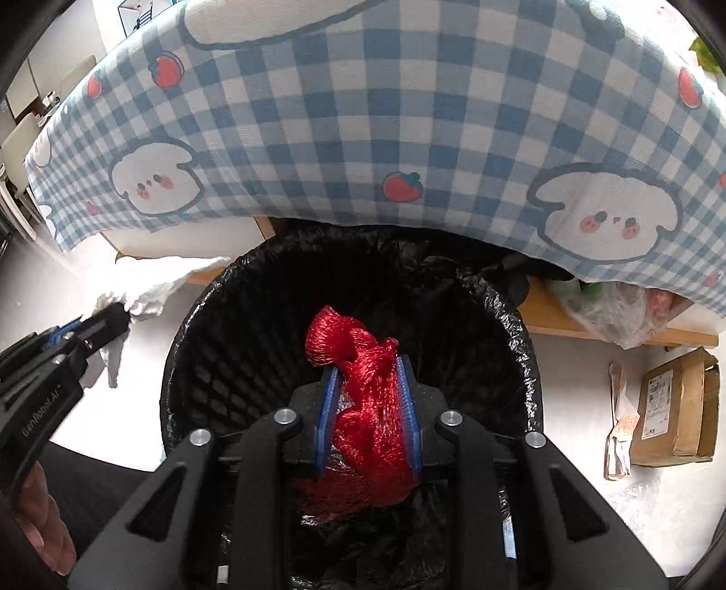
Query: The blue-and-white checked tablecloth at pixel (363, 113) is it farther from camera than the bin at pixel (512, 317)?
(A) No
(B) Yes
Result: A
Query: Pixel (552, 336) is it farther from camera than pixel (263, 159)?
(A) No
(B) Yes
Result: B
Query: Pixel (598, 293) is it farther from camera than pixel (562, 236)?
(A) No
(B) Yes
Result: B
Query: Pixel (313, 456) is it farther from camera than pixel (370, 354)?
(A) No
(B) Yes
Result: A
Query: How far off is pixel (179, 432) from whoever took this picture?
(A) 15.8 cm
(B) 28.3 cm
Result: A
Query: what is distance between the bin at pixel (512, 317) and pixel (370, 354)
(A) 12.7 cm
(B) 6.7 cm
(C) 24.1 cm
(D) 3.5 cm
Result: A
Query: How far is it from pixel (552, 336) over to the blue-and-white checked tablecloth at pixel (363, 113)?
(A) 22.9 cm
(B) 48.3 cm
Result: B
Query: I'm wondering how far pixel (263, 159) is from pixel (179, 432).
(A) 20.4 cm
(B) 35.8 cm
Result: A
